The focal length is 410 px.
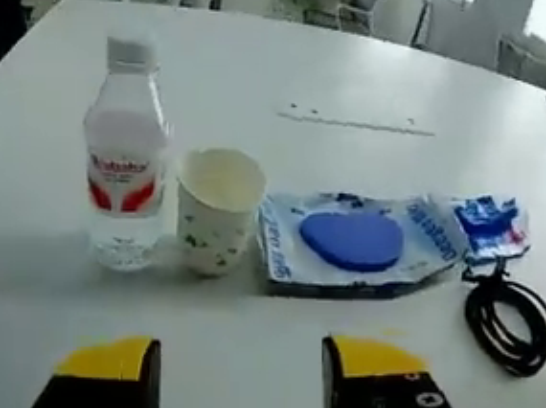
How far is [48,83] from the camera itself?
0.495 metres

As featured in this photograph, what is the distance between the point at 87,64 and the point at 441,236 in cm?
56.3

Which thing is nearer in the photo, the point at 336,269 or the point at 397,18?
the point at 336,269

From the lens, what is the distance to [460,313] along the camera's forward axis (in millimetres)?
344

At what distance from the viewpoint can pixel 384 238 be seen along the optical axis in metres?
0.386

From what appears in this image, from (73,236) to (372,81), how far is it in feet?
2.244

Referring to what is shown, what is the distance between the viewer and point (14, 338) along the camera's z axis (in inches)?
8.82

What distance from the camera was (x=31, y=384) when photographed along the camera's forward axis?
0.205m

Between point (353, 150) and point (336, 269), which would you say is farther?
point (353, 150)

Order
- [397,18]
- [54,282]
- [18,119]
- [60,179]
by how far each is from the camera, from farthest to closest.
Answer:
[397,18] > [18,119] > [60,179] > [54,282]

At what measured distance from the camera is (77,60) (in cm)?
57.3

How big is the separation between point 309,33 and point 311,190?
0.723 metres

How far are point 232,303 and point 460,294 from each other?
226 mm

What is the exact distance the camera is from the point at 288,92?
641 millimetres

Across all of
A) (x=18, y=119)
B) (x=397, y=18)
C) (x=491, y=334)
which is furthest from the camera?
(x=397, y=18)

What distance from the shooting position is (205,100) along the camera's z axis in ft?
1.822

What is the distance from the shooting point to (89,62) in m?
0.576

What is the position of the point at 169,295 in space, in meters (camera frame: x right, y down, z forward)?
(-0.076, 0.070, 0.292)

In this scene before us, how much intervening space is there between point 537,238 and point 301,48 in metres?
0.643

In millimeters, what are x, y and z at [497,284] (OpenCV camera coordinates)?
(231, 87, 366)

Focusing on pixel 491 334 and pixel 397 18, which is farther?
pixel 397 18

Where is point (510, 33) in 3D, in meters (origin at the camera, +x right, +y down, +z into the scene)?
(1.873, -1.252, 2.536)

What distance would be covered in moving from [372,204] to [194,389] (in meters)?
0.275
